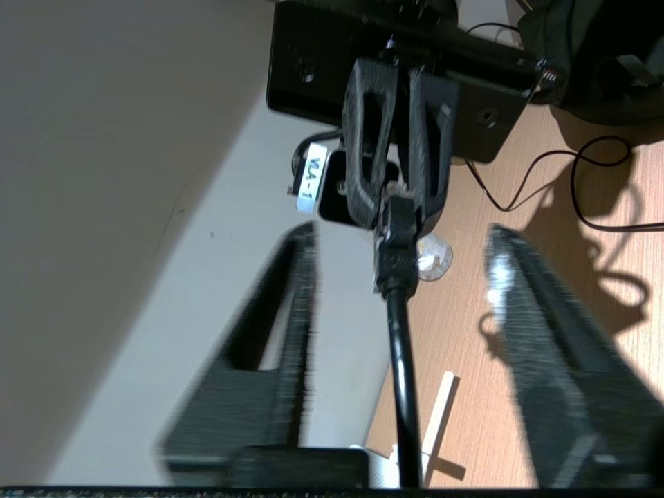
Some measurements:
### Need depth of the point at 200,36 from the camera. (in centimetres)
63.7

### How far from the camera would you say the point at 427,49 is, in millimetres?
173

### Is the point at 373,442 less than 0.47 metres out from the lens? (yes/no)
No

